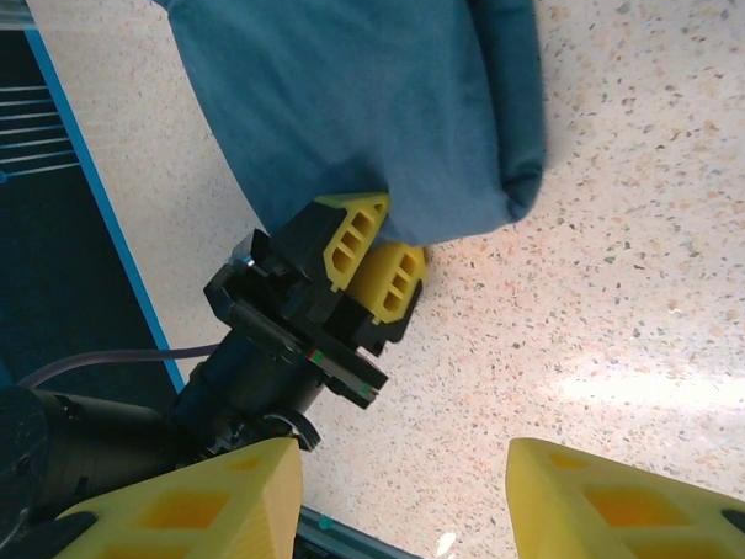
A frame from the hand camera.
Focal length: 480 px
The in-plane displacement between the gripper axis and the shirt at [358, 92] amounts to 2 cm left and 5 cm up.
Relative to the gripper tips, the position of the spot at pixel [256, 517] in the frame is lower.
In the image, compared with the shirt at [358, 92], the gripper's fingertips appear lower.
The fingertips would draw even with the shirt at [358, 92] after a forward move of 18 cm.
